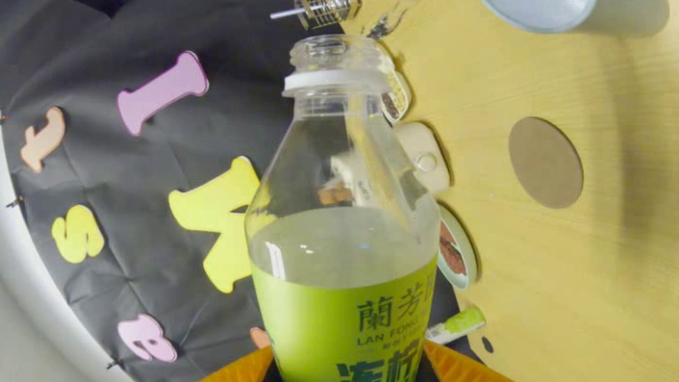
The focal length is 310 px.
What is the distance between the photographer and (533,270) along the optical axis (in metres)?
0.38

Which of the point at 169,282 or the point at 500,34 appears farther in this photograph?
the point at 169,282

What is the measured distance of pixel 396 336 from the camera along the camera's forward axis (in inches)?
3.20

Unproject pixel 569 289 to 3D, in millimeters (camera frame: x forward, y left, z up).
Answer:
(284, -285, -132)

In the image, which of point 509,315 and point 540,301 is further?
point 509,315

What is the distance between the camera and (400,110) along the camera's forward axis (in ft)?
2.10

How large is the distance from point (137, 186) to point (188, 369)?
2.571 ft

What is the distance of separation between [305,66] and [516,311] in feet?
2.00

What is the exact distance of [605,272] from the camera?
0.21 m

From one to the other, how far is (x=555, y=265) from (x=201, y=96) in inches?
33.43

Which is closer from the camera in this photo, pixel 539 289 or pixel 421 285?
pixel 421 285

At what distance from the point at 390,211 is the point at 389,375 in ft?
0.21

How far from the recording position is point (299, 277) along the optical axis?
0.08m

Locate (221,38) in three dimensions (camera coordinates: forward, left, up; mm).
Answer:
(688, 316, 477)

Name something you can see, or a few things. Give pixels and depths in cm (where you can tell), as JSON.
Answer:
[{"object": "green label", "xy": [310, 332], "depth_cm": 7.9}, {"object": "light wooden desk", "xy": [668, 248]}, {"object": "round brown coaster", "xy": [545, 163], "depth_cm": 27.1}]

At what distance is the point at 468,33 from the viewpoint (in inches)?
11.48

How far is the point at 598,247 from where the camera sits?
0.21m

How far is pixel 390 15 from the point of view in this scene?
452mm
